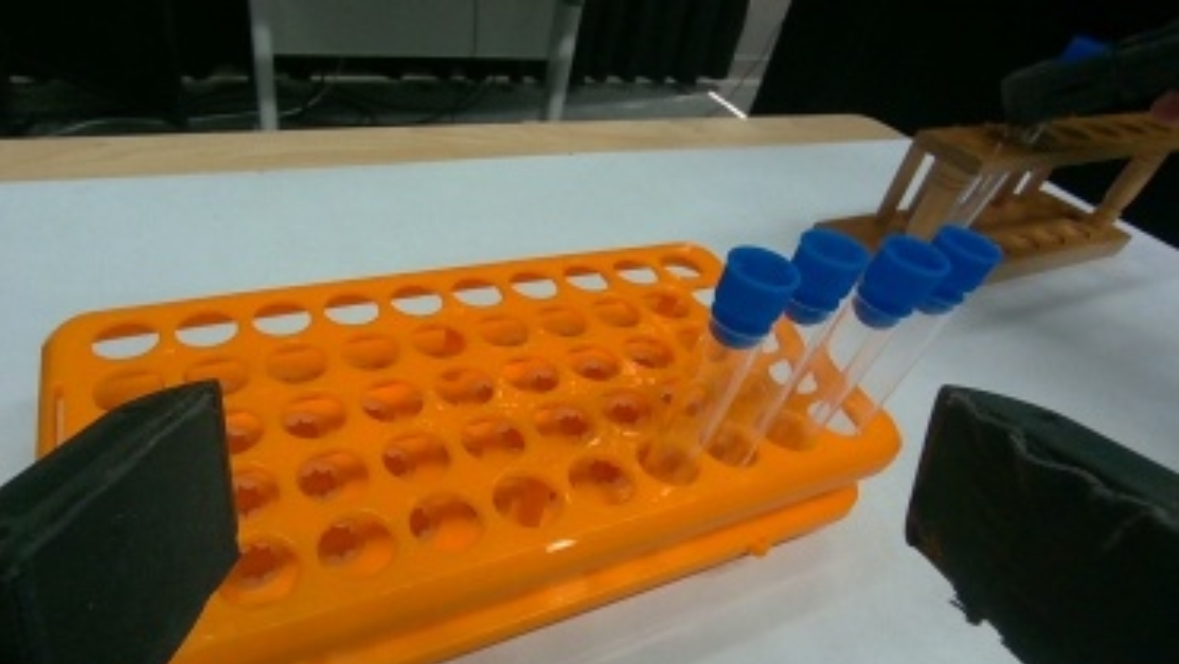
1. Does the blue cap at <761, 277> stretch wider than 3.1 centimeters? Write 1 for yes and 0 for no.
0
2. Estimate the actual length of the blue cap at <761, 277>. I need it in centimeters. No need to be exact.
2 centimeters.
